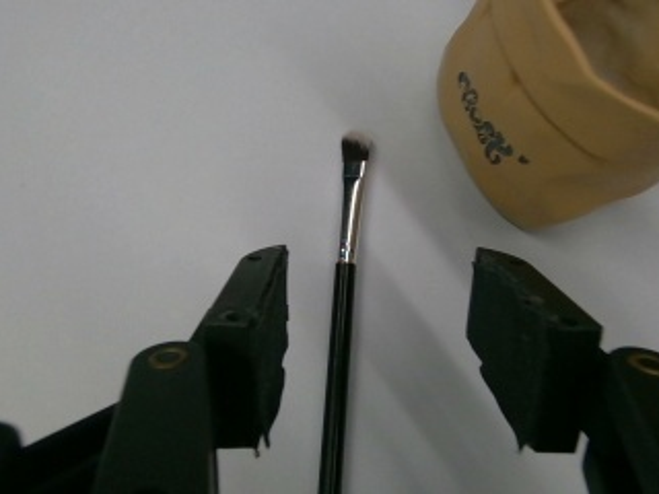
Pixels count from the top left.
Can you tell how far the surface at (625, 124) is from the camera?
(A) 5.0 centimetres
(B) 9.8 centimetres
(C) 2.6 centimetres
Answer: B
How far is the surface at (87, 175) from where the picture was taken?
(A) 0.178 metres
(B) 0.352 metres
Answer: A
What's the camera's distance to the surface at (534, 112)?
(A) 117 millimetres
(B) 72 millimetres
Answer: A
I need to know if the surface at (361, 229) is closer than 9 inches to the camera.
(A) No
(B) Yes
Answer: B
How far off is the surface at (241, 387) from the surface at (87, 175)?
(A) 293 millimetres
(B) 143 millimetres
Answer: B
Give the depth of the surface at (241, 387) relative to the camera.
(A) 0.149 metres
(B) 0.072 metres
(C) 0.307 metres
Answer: B
